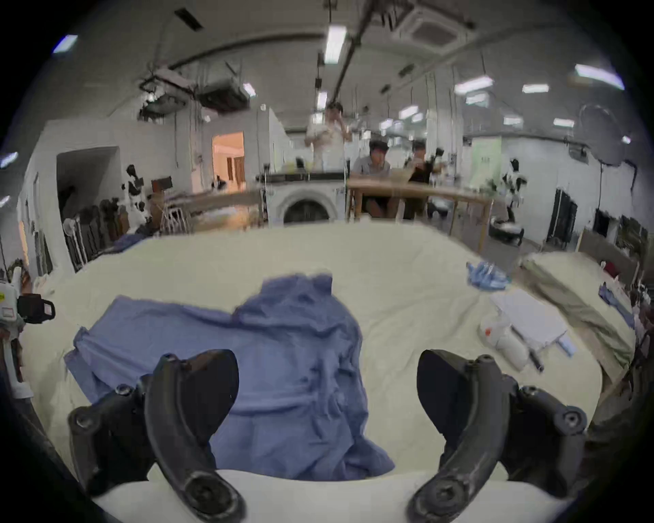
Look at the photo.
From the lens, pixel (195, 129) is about 422.3 centimeters away.
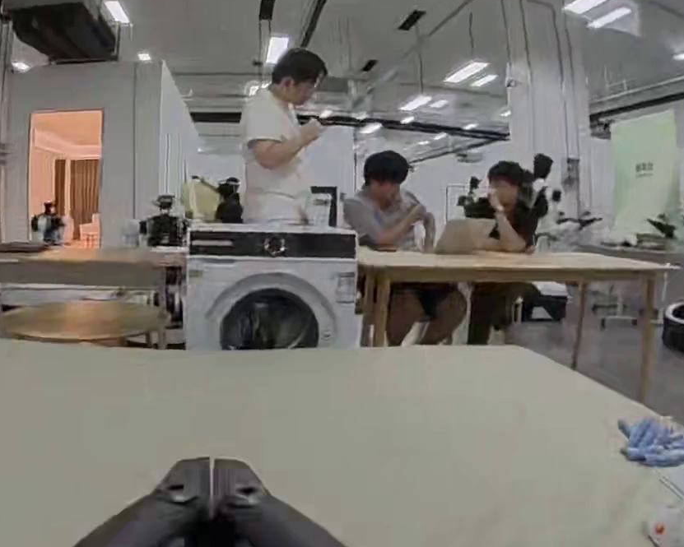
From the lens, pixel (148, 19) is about 787.2 centimeters away.
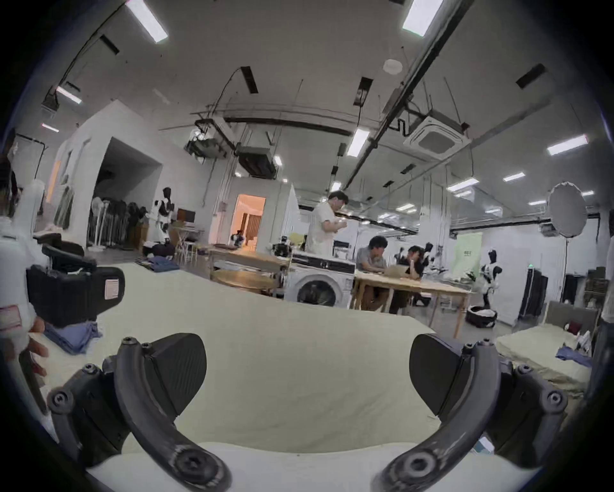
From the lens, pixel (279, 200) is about 658.4 centimeters away.
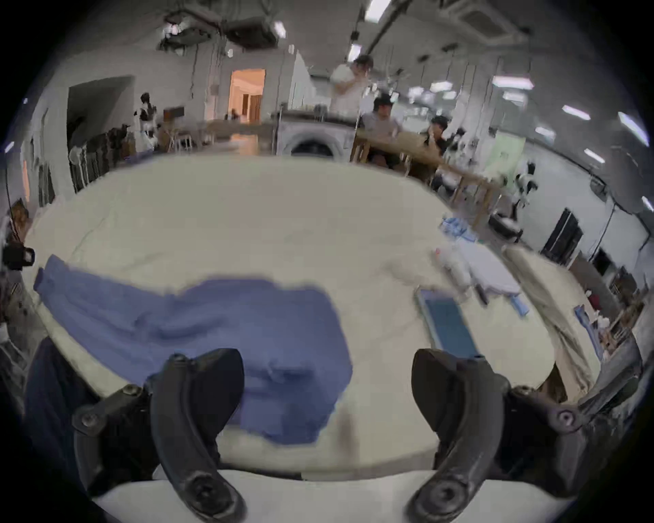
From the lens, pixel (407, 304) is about 27.7 centimeters away.
